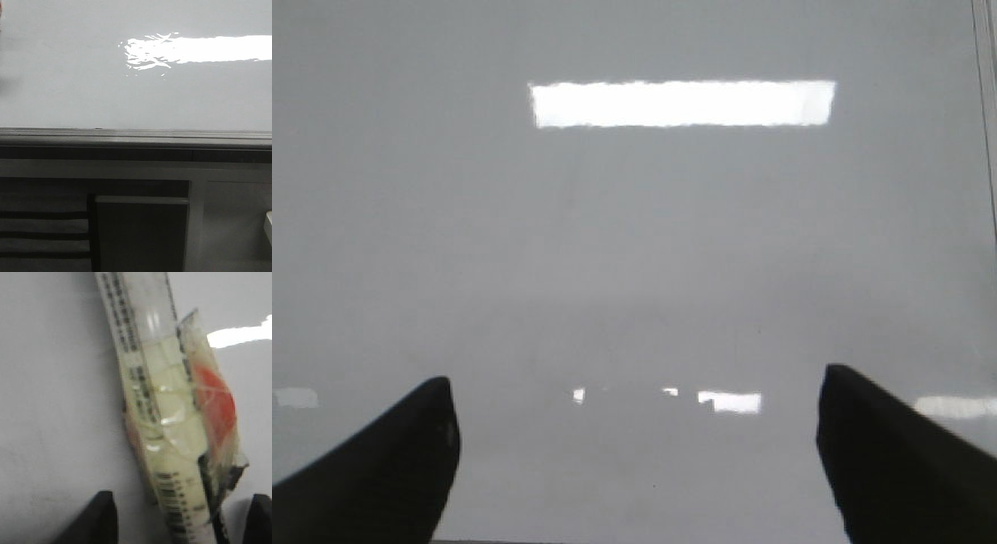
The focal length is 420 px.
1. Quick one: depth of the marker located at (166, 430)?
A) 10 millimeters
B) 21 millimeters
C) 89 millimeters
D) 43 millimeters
C
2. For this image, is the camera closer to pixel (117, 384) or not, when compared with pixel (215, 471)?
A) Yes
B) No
B
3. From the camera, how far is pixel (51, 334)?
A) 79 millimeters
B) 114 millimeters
B
